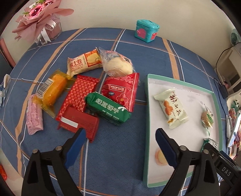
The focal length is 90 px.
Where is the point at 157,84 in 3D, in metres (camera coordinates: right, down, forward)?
(0.095, -0.047, 0.216)

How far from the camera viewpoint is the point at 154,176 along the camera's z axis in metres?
0.134

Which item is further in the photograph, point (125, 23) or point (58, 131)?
point (125, 23)

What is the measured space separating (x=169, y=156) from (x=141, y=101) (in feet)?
0.461

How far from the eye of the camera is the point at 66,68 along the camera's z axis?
0.220 meters

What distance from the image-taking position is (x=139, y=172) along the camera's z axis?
0.451ft

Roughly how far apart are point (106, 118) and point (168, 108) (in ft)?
0.413

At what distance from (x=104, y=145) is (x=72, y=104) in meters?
0.104

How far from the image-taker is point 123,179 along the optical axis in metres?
0.130

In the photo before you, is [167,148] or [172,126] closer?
[167,148]

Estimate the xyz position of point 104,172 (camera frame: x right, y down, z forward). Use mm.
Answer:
(-29, 127, 134)

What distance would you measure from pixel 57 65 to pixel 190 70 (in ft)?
1.547

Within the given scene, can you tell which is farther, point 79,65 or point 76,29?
point 76,29

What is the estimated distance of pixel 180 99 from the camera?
0.676 ft

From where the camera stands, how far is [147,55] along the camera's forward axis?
0.852 feet

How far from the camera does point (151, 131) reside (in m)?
0.171

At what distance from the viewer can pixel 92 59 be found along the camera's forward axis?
19.8 centimetres
